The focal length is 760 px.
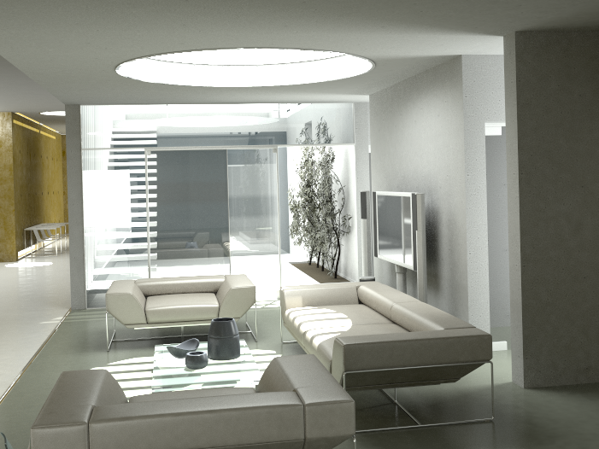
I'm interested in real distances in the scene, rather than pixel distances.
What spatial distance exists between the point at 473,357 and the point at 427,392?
87 centimetres

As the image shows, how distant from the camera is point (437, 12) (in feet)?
16.1

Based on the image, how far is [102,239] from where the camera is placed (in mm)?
10087

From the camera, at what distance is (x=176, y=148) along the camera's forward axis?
10.1 metres

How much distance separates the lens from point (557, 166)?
5.74 m

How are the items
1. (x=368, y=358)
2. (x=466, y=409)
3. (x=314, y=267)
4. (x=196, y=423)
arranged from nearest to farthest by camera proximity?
(x=196, y=423) < (x=368, y=358) < (x=466, y=409) < (x=314, y=267)

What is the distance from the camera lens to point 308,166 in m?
12.1

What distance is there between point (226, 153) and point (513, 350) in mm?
5444

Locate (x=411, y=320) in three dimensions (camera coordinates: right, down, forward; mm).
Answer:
(853, 730, 5807)

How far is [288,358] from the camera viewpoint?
4.52 m

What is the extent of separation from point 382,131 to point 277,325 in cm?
268

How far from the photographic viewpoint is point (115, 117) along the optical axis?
10.0 meters

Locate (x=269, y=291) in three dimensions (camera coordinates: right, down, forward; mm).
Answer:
(-410, 917, 10468)

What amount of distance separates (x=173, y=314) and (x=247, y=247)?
2944 millimetres

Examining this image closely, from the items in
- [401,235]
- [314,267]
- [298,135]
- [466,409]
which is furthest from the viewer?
[314,267]

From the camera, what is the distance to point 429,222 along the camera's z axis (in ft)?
25.3

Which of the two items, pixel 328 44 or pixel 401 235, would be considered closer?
pixel 328 44

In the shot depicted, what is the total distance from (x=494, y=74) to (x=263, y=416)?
14.1 feet

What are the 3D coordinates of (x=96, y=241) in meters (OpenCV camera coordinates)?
(-2.68, 0.23, 10.08)

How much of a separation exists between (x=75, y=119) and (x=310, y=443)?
24.2ft

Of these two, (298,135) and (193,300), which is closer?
(193,300)

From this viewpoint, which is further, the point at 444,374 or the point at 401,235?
the point at 401,235

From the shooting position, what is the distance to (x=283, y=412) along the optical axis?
3578 millimetres
